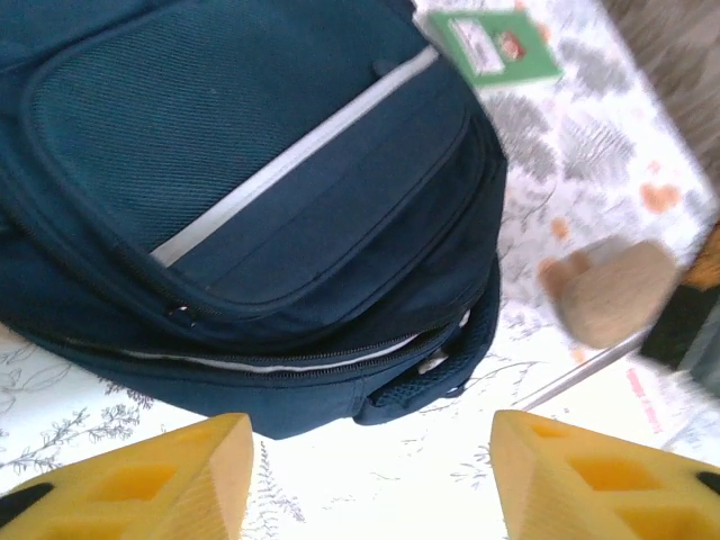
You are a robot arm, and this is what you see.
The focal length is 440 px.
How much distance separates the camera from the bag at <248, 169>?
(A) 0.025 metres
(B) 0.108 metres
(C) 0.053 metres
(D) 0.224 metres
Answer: D
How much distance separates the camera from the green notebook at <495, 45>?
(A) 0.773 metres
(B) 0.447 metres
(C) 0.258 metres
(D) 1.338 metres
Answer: B
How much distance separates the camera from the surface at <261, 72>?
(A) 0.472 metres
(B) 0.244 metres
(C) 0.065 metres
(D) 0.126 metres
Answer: B
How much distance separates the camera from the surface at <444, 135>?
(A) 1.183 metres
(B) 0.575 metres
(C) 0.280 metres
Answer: C
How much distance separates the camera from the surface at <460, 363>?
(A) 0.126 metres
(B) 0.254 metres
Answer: B
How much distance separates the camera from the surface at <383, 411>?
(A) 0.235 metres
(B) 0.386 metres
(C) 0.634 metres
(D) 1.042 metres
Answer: A
